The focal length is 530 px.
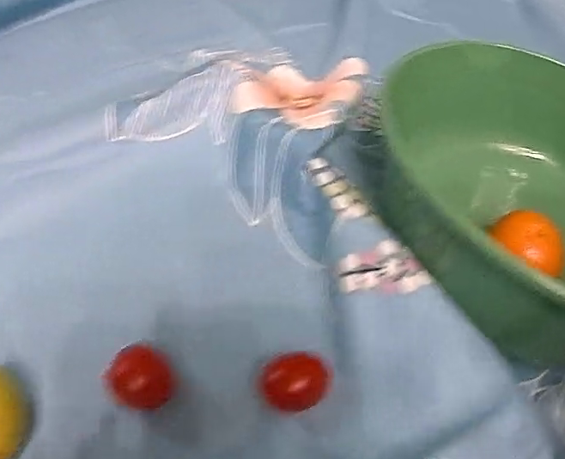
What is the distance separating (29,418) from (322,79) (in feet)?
0.95

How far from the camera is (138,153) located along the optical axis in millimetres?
310

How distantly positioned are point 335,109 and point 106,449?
8.84 inches

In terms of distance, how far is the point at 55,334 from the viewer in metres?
0.24

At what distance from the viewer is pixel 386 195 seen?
0.25m

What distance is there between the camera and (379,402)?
0.713 feet

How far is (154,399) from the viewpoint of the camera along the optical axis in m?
0.21

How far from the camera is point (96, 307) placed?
0.820 ft

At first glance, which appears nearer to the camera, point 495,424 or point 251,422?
point 495,424

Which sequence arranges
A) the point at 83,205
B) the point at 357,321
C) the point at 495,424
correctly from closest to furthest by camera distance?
the point at 495,424 → the point at 357,321 → the point at 83,205

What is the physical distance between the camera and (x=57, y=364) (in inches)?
8.95

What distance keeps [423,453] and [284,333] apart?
89 millimetres

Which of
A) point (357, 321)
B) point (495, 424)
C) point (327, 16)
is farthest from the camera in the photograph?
point (327, 16)

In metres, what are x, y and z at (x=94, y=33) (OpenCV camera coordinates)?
(-0.164, -0.185, 0.438)

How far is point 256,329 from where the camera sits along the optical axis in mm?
248

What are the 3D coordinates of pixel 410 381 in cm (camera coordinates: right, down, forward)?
(5.6, 6.3, 21.6)

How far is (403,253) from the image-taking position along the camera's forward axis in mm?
241

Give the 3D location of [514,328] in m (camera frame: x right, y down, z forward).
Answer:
(0.100, 0.038, 0.207)

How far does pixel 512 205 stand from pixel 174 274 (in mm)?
210

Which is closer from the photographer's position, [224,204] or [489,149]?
[224,204]

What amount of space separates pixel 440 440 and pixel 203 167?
0.670ft

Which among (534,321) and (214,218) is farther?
(214,218)

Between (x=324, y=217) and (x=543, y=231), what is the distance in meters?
0.12
